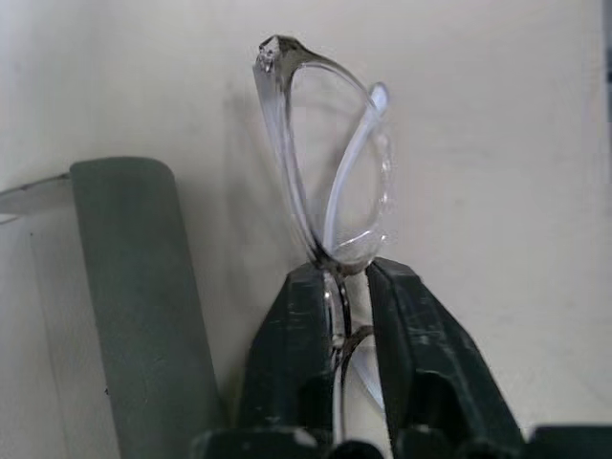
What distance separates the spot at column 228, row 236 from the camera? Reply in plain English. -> I'd estimate 11.6cm.
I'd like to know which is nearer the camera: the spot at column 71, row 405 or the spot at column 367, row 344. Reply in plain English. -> Pretty sure it's the spot at column 367, row 344.
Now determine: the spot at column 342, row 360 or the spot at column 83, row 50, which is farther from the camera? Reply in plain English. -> The spot at column 83, row 50.
